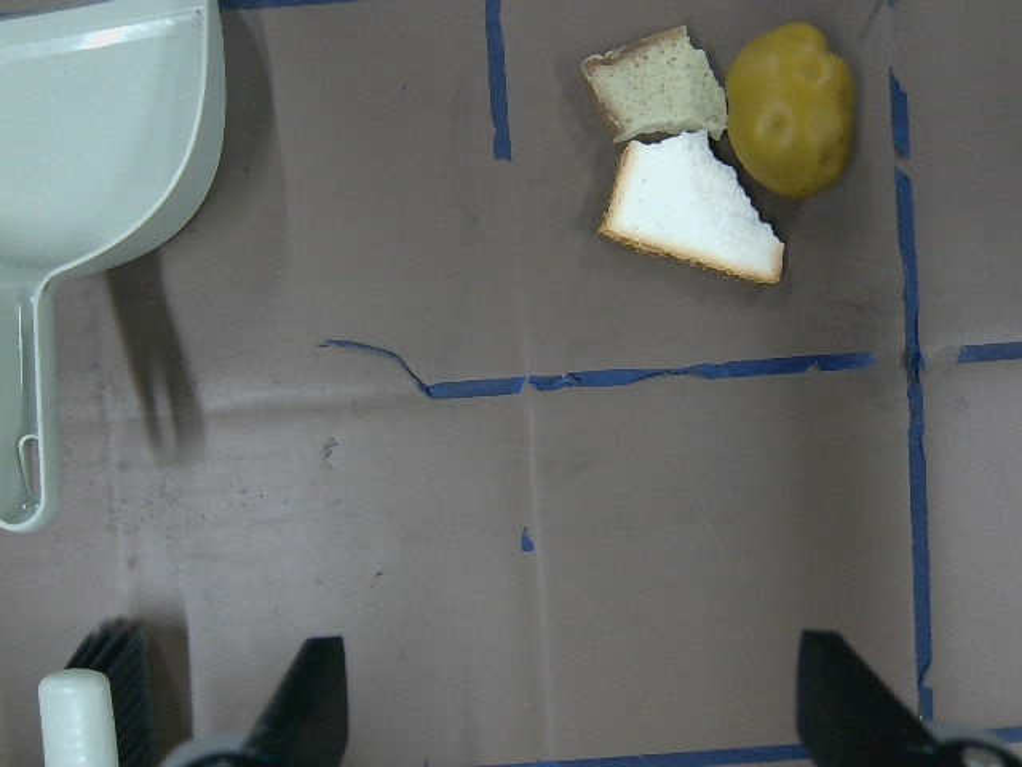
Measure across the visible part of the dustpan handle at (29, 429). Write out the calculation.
Real span: about 12.5 cm
Opposite edges: (29, 285), (29, 529)
Span in pixels = 529 - 285 = 244 px
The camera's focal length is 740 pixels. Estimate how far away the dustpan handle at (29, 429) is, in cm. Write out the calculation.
Distance from the camera = focal length * real span / span in pixels = 740 * 12.5 / 244 = 37.9 cm
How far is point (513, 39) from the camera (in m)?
0.436
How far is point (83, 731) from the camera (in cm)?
40.1
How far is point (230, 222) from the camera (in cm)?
44.2
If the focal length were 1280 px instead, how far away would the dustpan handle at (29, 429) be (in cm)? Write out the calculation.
Distance from the camera = focal length * real span / span in pixels = 1280 * 12.5 / 244 = 65.6 cm
